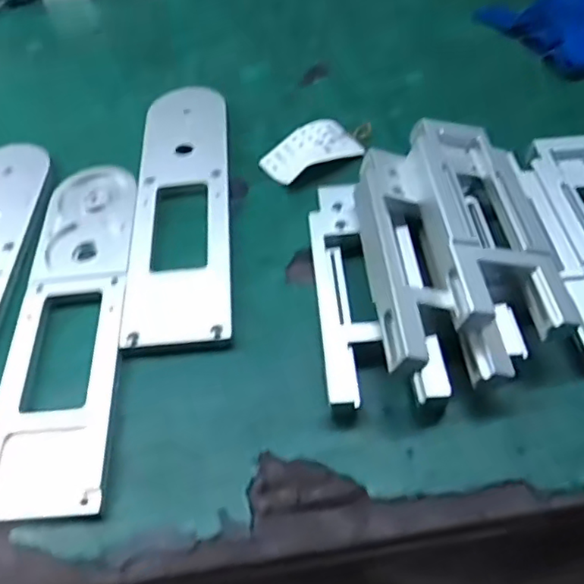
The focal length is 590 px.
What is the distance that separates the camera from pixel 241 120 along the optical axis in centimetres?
57.5

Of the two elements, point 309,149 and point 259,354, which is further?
point 309,149

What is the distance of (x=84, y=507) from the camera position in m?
0.35

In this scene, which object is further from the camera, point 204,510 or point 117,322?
point 117,322

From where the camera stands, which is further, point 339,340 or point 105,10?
point 105,10

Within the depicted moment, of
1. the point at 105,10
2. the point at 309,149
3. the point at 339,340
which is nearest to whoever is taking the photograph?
the point at 339,340

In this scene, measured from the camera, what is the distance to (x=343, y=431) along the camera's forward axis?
1.259 ft

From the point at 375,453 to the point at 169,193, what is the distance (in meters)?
0.27

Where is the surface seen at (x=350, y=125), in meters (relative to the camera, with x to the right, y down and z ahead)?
(0.055, -0.156, 0.552)

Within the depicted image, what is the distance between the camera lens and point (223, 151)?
527 millimetres

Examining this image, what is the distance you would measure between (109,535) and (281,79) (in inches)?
17.89

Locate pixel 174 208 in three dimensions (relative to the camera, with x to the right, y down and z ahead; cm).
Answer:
(-10.0, -7.1, 49.1)

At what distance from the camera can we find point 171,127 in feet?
1.79

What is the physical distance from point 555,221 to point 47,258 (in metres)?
0.39

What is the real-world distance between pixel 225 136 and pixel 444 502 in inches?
13.79

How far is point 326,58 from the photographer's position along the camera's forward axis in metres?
0.61

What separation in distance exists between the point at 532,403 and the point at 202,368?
0.692 feet

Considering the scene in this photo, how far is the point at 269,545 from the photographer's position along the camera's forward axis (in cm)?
34.9

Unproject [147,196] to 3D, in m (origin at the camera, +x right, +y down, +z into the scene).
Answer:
(-0.125, -0.082, 0.499)

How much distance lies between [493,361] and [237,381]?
162 mm

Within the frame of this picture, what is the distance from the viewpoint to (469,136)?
18.50 inches

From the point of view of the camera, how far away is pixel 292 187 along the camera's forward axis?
0.51 meters

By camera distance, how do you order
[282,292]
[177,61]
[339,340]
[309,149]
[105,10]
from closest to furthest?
[339,340] < [282,292] < [309,149] < [177,61] < [105,10]
